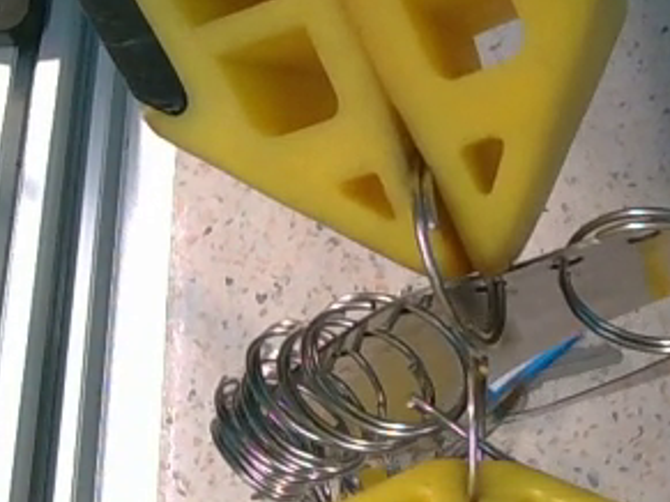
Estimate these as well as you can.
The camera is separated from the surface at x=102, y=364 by 31.5 cm.
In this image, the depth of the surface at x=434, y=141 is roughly 9.1 cm.
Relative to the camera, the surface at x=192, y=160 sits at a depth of 32.8 cm.
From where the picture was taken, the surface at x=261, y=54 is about 9.3 cm away.
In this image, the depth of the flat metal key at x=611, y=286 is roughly 10.9 cm.
